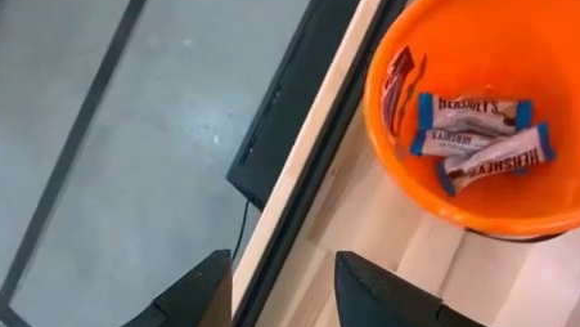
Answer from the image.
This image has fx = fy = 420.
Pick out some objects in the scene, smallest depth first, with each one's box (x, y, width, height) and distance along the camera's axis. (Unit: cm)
1. Hershey's candy bar: [437, 122, 119, 74]; 31.7 cm
2. Hershey's candy bar: [418, 93, 114, 42]; 34.4 cm
3. Hershey's candy bar: [410, 129, 92, 28]; 35.5 cm

